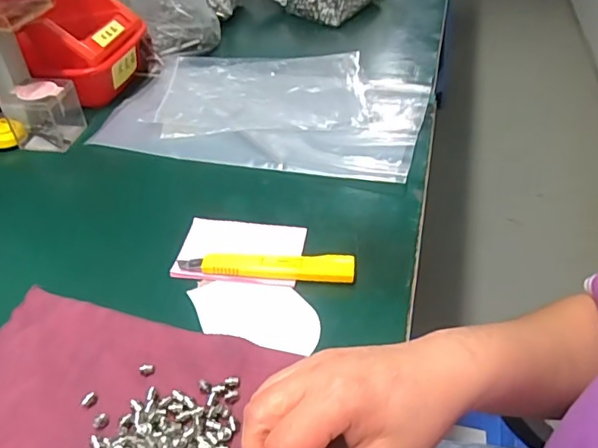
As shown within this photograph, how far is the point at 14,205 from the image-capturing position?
509mm

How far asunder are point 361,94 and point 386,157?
123mm

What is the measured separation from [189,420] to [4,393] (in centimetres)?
12.7

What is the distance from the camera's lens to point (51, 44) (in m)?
0.569

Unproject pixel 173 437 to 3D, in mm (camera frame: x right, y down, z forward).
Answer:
(-70, 119, 274)

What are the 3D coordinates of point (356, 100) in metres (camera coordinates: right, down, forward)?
(0.062, -0.135, 0.588)

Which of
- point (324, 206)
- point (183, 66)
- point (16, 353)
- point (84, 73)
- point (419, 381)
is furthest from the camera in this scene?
point (183, 66)

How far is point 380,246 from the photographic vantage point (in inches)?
16.20

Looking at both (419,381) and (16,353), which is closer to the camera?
(419,381)

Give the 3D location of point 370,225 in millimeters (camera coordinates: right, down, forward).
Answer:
(58, 2, 429)

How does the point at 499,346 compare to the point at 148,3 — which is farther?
the point at 148,3

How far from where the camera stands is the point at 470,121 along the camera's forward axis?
6.735 ft

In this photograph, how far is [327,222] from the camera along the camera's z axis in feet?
1.421

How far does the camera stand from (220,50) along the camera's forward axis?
0.792 m

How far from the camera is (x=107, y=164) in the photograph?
53.0 cm

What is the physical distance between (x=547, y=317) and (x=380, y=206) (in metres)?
0.155

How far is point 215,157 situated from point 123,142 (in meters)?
0.105

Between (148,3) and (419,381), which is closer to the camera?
(419,381)

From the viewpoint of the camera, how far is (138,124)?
1.809 ft

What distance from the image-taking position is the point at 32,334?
0.348 meters

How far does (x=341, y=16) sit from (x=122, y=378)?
2.148ft

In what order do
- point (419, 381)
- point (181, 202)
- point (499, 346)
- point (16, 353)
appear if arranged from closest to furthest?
point (419, 381)
point (499, 346)
point (16, 353)
point (181, 202)
